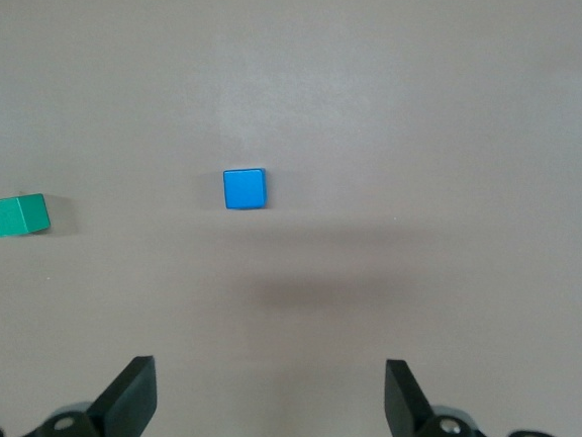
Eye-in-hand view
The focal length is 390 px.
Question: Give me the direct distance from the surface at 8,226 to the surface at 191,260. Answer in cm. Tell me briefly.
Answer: Looks like 24 centimeters.

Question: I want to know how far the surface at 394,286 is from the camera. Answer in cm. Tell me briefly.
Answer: It's roughly 57 centimeters from the lens.

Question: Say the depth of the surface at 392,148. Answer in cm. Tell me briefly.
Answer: About 54 centimeters.

